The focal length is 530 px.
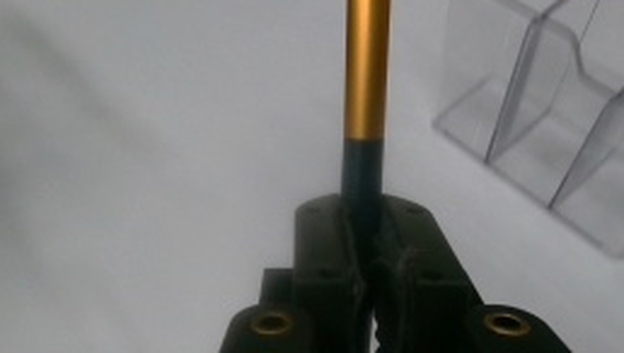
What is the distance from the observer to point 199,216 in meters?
0.291

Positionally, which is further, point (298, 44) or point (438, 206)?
point (298, 44)

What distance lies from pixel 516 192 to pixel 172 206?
189 millimetres

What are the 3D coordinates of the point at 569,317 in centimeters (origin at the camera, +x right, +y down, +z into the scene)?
(12.0, 6.6, 24.1)

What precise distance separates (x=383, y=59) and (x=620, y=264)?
0.232 metres

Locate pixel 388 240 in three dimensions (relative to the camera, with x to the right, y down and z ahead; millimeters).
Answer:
(12, 10, 84)

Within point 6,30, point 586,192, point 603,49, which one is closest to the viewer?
point 586,192

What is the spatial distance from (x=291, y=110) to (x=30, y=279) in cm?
17.7

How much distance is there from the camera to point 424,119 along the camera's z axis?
1.042ft

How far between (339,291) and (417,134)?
0.250 meters

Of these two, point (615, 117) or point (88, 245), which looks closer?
point (615, 117)

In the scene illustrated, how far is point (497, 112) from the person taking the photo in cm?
26.2

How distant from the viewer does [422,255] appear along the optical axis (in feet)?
0.254

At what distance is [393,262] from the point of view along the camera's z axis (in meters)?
0.079

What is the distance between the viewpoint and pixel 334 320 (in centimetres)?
7.2

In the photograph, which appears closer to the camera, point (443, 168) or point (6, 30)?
point (443, 168)

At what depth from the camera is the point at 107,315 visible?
10.27 inches

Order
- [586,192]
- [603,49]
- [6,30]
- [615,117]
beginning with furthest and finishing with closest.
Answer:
1. [6,30]
2. [603,49]
3. [586,192]
4. [615,117]

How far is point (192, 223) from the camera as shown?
0.289m

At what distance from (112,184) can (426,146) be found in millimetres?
185

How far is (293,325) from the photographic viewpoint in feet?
0.223

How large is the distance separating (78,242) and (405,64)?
0.226 metres

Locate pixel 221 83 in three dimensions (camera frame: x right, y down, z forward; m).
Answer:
(-0.060, -0.060, 0.350)
